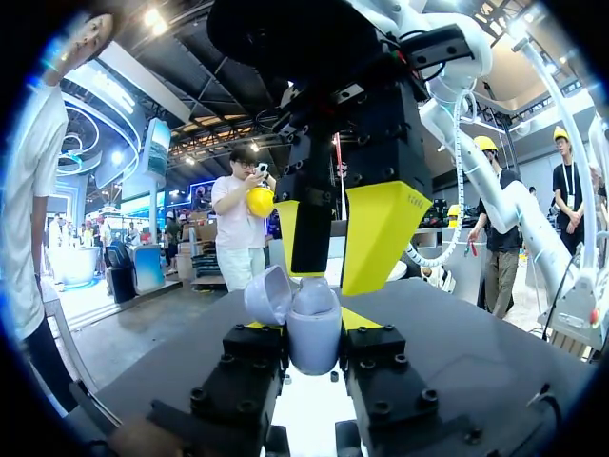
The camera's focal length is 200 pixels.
distance the earbud case near (314, 318) to the surface at (464, 294): 2.17 m.
estimated depth of the earbud case near (314, 318): 0.07 m.
distance camera to the surface at (316, 364): 0.07 m.
the surface at (309, 124) observed depth: 0.10 m.
farther from camera (the surface at (464, 294) vs the surface at (205, 275)): The surface at (205, 275).
